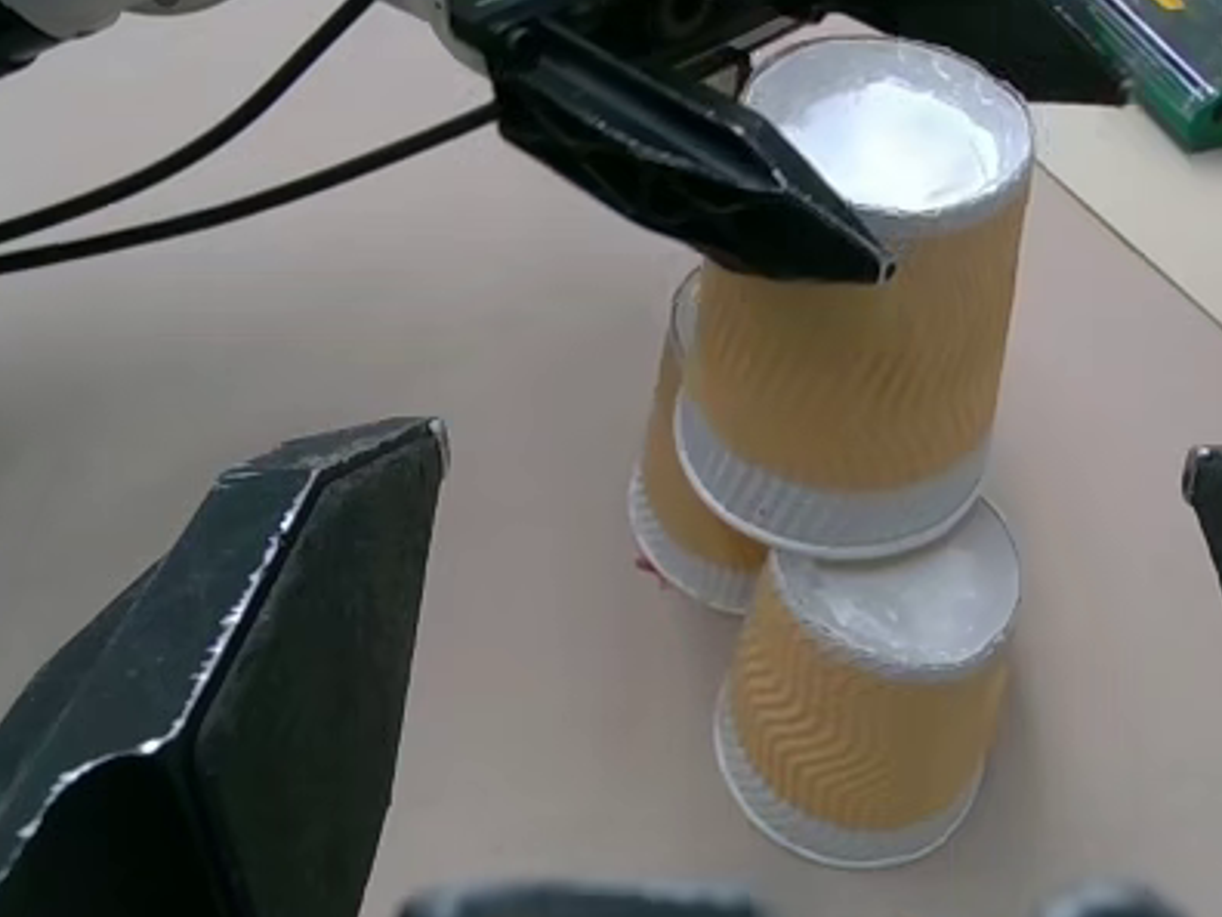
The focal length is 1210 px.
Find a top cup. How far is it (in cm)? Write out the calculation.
Location: (834, 415)
Edge pixels: (808, 554), (907, 45)
Apparent size = sqrt((907 - 808)^2 + (554 - 45)^2) = 519 px
Actual size ≈ 10.9 cm
Distance = focal length * actual size / apparent size = 1210 * 10.9 / 519 = 25.4 cm
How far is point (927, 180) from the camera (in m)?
0.214
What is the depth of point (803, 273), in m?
0.198
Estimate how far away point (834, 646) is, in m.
0.259
